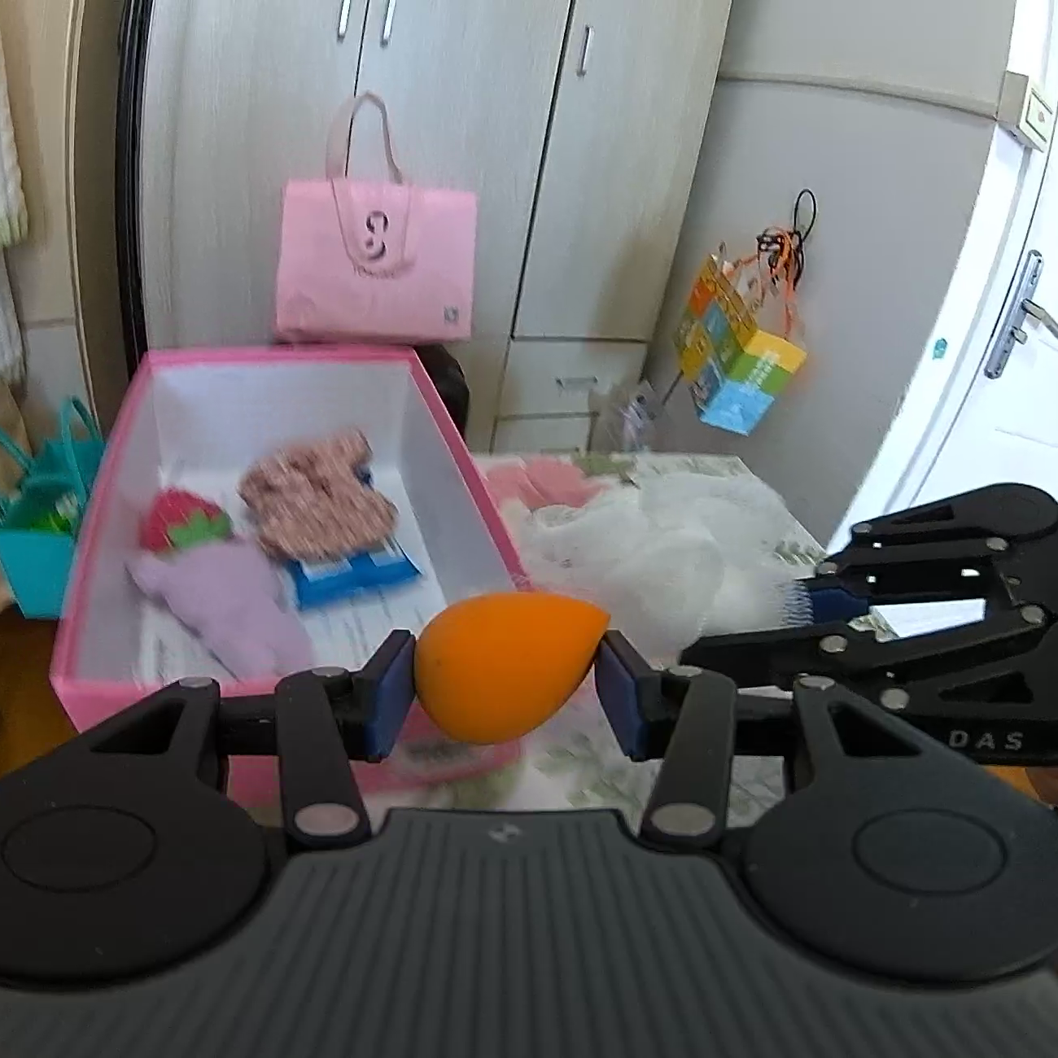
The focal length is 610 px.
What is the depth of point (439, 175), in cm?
94.7
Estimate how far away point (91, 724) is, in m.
0.179
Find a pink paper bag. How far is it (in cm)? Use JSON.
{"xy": [378, 262], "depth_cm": 89.3}
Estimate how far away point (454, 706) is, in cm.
13.3
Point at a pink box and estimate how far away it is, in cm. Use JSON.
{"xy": [202, 413], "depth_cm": 41.3}
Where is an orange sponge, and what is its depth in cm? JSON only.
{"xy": [496, 662], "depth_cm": 13.1}
